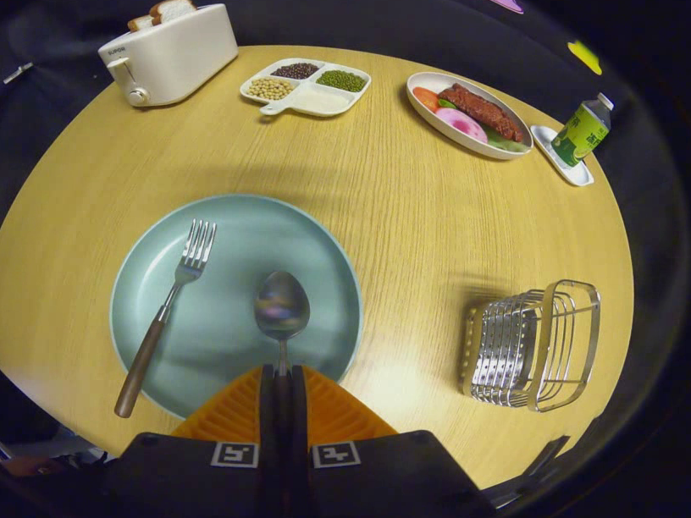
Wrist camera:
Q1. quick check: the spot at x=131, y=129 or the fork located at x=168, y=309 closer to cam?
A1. the fork located at x=168, y=309

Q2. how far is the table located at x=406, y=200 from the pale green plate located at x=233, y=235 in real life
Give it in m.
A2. ~0.171 metres

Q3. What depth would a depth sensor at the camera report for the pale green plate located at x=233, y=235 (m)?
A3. ~0.226 metres

